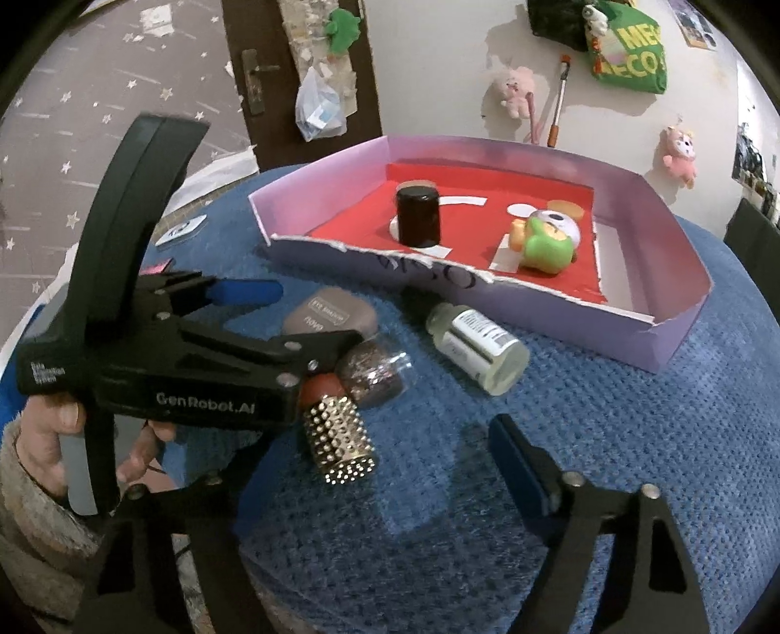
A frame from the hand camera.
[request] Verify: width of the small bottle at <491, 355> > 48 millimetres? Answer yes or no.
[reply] No.
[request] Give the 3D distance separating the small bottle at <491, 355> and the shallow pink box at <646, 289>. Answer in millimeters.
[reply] 171 millimetres.
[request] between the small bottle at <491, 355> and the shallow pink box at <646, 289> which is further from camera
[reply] The shallow pink box.
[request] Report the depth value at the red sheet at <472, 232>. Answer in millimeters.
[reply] 246 millimetres.
